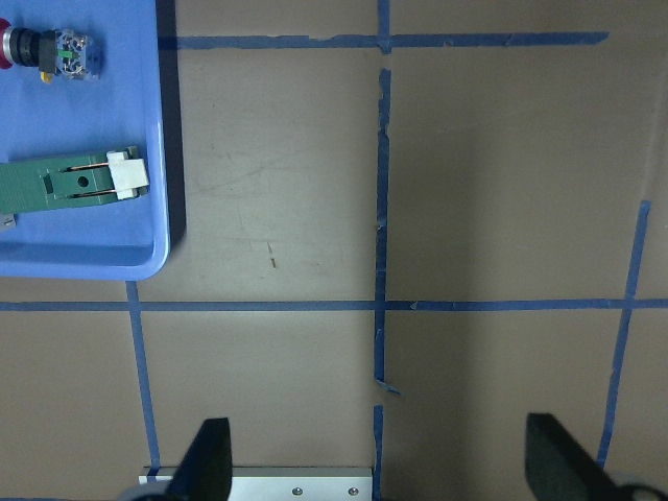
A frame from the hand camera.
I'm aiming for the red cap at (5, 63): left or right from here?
Looks like left.

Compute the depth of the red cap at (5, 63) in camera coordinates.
392 mm from the camera.

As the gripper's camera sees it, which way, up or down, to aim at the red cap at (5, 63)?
Nudge it up.

